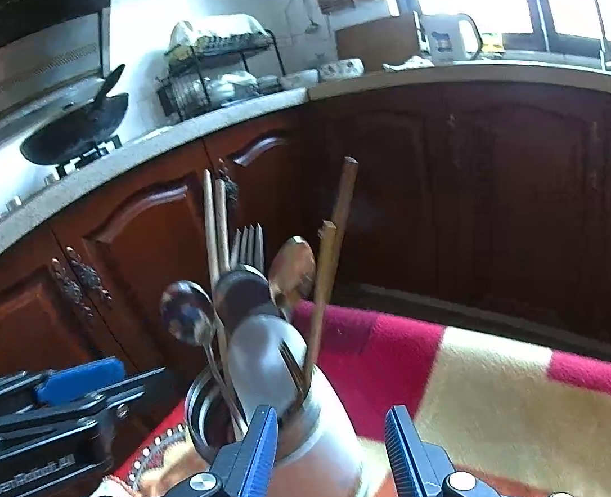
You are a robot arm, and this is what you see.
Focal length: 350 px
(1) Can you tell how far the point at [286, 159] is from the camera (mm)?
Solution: 1006
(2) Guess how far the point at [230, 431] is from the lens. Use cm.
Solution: 19.6
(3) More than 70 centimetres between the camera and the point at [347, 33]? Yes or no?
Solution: Yes.
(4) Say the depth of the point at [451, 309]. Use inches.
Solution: 41.9
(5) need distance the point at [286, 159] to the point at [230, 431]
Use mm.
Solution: 895
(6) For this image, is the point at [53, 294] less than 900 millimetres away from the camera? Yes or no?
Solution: Yes.
